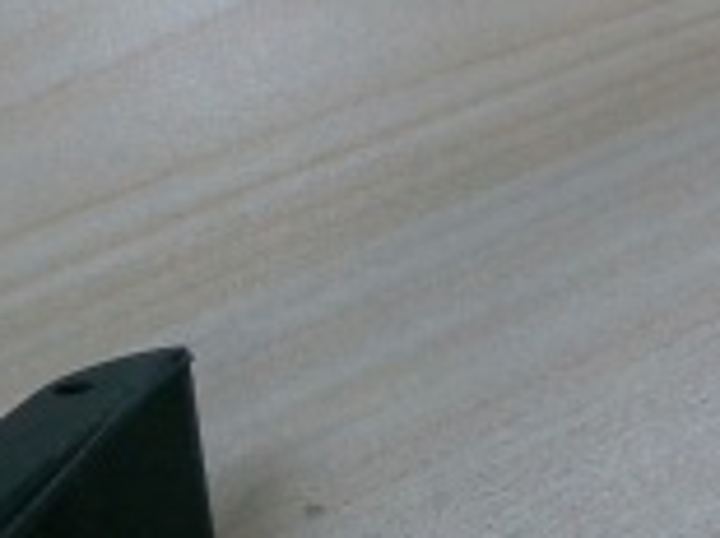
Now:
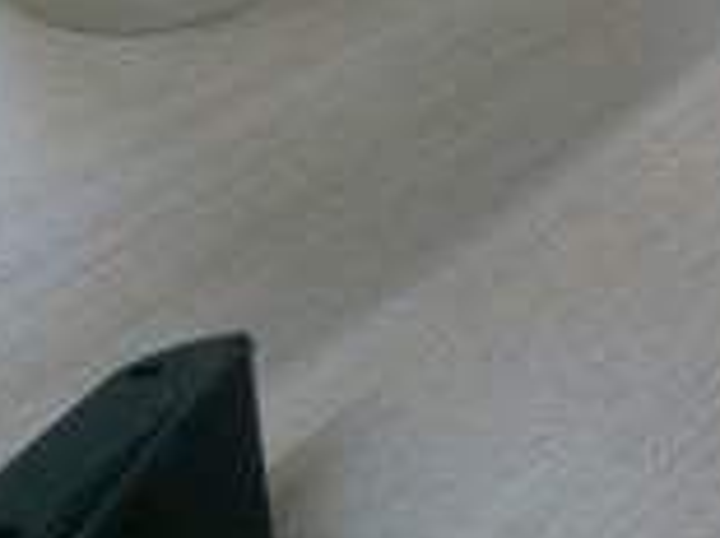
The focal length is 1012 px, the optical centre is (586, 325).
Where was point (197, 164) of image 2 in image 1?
out of view
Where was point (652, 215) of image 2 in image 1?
out of view
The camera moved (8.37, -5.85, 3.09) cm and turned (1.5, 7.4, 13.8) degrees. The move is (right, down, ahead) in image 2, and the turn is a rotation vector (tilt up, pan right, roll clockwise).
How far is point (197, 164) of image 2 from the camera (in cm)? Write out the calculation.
Match in image 1: out of view, so can't triangulate
Estimated depth: about 12.8 cm
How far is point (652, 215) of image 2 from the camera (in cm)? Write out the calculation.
Match in image 1: out of view, so can't triangulate
Estimated depth: about 12.6 cm
